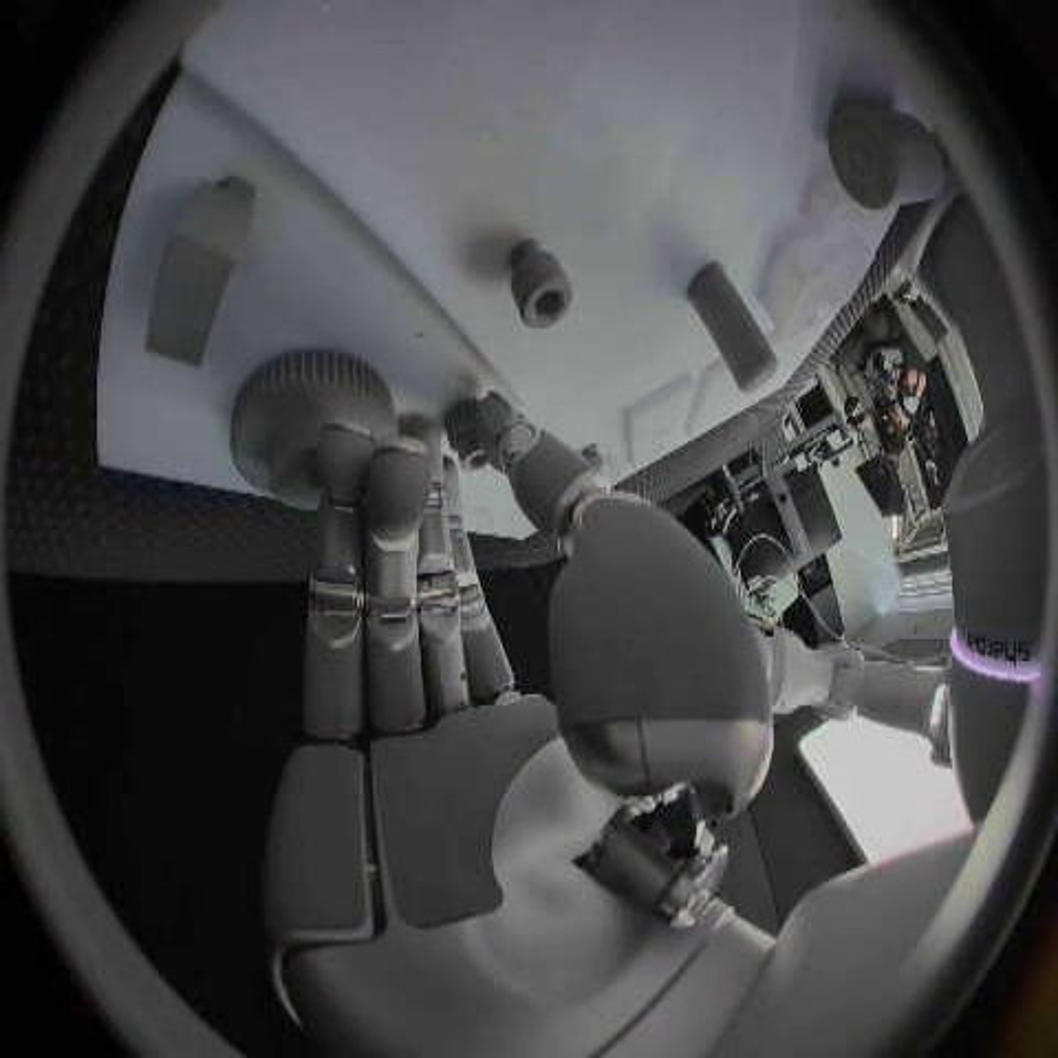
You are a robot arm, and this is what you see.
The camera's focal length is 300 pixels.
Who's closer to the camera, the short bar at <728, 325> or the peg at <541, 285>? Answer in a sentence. When the short bar at <728, 325> and the peg at <541, 285> are compared by distance to the camera, the closer is the peg.
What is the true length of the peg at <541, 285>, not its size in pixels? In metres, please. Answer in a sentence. From one end to the other, the peg at <541, 285> is roughly 0.018 meters.
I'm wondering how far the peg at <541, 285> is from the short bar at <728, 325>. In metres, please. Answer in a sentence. The actual distance between the short bar at <728, 325> and the peg at <541, 285> is close to 0.073 meters.
